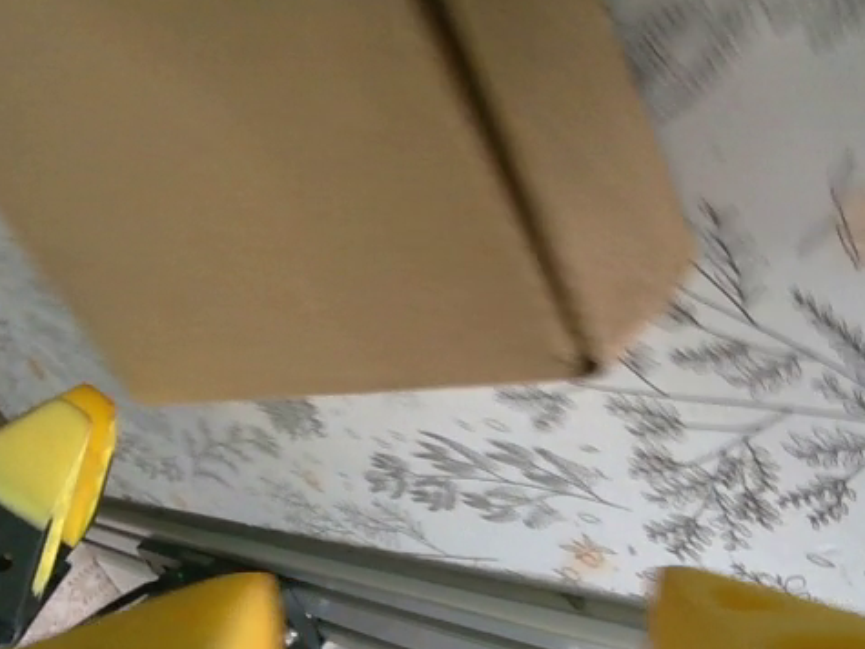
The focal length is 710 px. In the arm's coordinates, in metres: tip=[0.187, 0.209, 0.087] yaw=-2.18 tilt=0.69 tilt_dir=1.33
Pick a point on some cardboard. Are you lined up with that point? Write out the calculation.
Cardboard: pixel (326, 146)
Going straight down, the gripper lands at: (701, 307)
Error right in the picture ≈ -0.055 m
Error up in the picture ≈ 0.036 m
Picture right, in the arm's axes = (cos(yaw), sin(yaw)) = (cos(-2.18), sin(-2.18)) = (-0.572, -0.820)
Picture up, in the arm's axes = (-sin(yaw), cos(yaw)) = (0.820, -0.572)
Move = error right * picture right + error up * picture up = -0.055 * (-0.572, -0.820) + 0.036 * (0.820, -0.572) = (0.061, 0.025) m
Goal = tip + move = (0.187, 0.209) + (0.061, 0.025) = (0.248, 0.234) m
Length of the move = sqrt(0.061^2 + 0.025^2) = 0.066 m
Lined up (within 0.02 m)? 0.066 >= 0.02, so no
